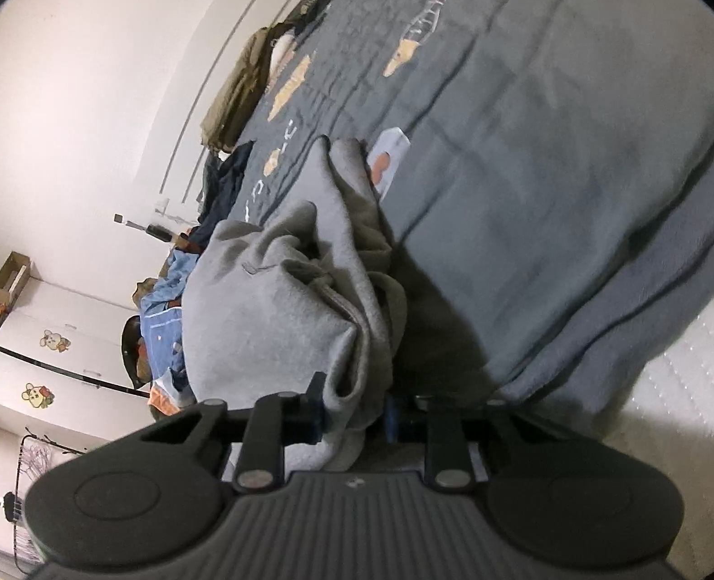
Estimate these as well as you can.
The 3D distance between the sweatshirt at pixel (286, 309) and the spot at pixel (464, 41) comes to 22.0cm.
The 3D distance between the spot at pixel (563, 419) and the spot at pixel (101, 124) comes to 230.7cm.
The sweatshirt at pixel (286, 309) has a depth from the camera of 14.8cm.
The z-distance from the camera to the spot at pixel (323, 50) is 58.9cm.
Along the camera's viewing axis, the spot at pixel (563, 419) is 10.7cm out.
How much farther the spot at pixel (96, 330) is than the spot at pixel (601, 489) from the camera: 195.5cm.
